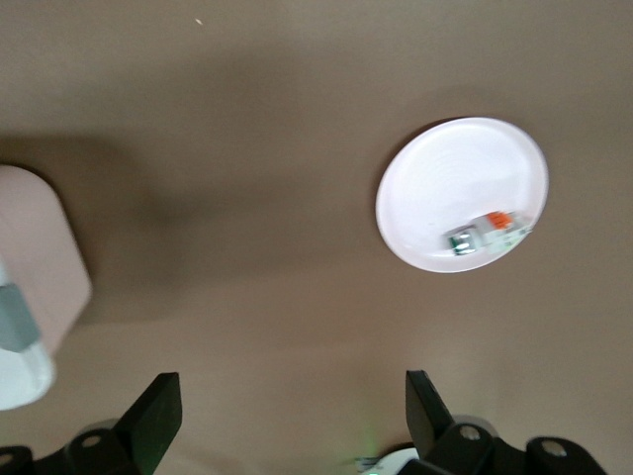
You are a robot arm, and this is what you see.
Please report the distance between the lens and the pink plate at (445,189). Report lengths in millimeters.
429 mm

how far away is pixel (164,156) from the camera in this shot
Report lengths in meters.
0.415 m

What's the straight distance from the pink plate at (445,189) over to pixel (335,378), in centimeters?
32.9 cm

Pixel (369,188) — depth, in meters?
0.434 m

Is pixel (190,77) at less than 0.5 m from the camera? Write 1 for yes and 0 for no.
1

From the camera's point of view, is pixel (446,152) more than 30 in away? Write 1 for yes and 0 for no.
0

